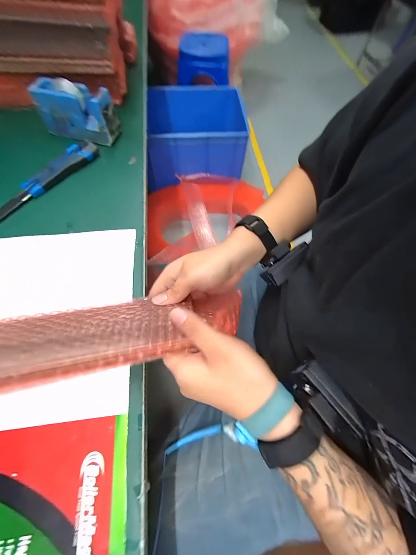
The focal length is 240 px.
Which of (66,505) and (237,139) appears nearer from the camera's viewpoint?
(66,505)

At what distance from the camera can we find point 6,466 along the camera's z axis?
0.788 ft

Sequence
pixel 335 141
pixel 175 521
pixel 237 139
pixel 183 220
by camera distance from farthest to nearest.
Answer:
1. pixel 183 220
2. pixel 237 139
3. pixel 175 521
4. pixel 335 141

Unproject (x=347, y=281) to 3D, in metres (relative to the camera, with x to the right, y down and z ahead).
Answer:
(0.118, 0.003, 0.206)

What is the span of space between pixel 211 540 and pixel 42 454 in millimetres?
268

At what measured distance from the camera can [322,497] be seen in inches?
7.78

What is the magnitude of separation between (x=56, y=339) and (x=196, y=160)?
1.102 m

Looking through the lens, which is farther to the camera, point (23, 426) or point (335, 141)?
point (335, 141)

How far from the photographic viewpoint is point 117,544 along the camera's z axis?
0.716ft

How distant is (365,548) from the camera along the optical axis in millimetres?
193

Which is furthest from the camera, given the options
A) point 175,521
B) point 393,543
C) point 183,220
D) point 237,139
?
point 183,220

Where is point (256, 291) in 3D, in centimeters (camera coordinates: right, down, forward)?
(8.7, 2.5, 43.4)

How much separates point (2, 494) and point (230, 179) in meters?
1.297

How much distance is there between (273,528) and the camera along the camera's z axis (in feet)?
1.109

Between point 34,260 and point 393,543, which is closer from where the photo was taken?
point 393,543

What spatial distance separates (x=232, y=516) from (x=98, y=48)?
0.792 m

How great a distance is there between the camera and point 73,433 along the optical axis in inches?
10.08

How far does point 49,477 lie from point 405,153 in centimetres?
42.0

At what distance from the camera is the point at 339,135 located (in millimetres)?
304

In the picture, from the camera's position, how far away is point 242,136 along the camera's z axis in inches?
43.56

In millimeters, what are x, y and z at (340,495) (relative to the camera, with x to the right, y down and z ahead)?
(108, 178, 198)

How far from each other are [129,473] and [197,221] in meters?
1.049

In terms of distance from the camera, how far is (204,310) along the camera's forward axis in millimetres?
303
